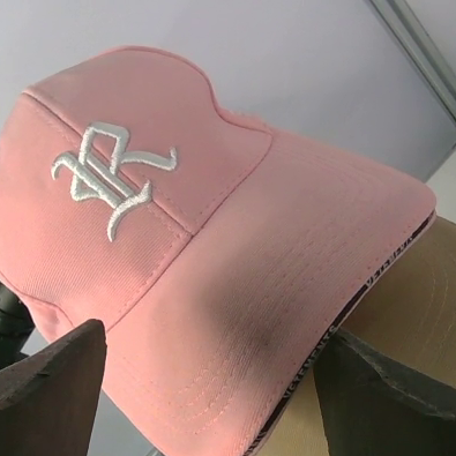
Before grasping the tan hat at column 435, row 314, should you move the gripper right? yes
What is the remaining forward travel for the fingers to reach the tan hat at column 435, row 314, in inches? It's 0.7 in.
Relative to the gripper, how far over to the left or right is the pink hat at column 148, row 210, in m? 0.023 m left to line up with the pink hat at column 148, row 210.
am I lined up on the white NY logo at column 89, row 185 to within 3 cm no
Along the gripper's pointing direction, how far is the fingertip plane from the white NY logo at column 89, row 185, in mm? 62 mm more.
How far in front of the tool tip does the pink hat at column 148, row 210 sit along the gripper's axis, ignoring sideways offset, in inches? About 2.0 in, forward only.
